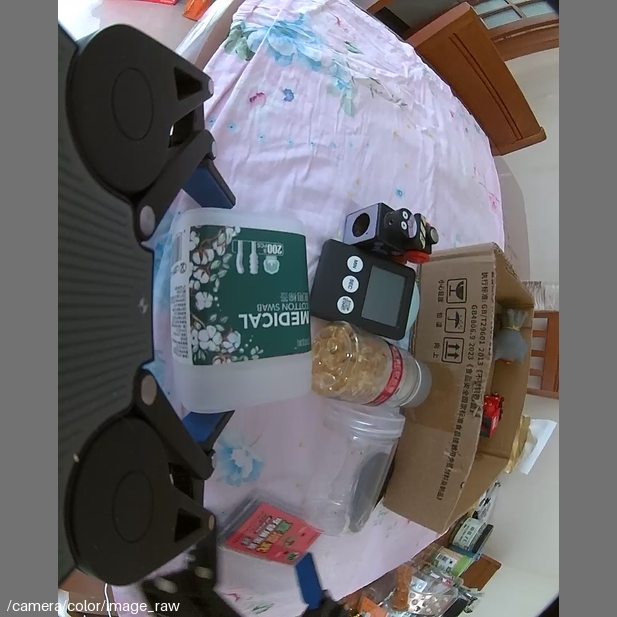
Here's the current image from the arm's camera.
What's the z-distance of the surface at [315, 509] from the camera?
Around 18.4 cm
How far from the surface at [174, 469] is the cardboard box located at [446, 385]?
Around 19.8 cm
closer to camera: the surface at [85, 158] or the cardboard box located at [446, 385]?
The surface at [85, 158]
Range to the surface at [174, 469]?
Around 8.1 cm
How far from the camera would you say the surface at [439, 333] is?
Around 21.4 cm
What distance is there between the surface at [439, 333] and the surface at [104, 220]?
Around 23.1 cm
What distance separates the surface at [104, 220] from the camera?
Around 4.4 cm
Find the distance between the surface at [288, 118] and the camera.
Around 16.8 cm
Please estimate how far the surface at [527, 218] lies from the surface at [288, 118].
Around 142.2 cm
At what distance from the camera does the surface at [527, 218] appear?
Around 101.6 cm
